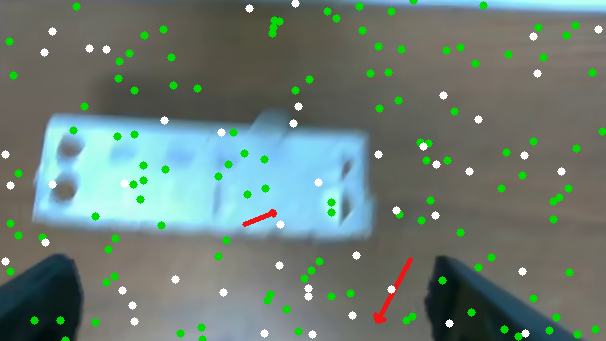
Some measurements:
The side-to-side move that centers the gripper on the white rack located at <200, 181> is 1.2 inches left.
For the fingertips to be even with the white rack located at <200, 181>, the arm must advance 5.3 inches.
